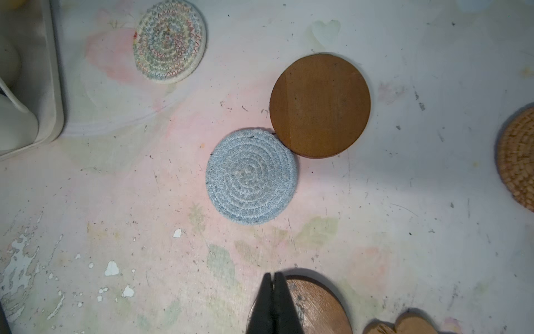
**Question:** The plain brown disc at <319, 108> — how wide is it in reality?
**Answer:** 0.109 m.

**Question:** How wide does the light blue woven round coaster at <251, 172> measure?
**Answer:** 0.107 m.

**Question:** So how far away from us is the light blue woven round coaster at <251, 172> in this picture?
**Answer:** 0.222 m.

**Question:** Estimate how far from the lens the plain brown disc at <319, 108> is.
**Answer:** 0.210 m.

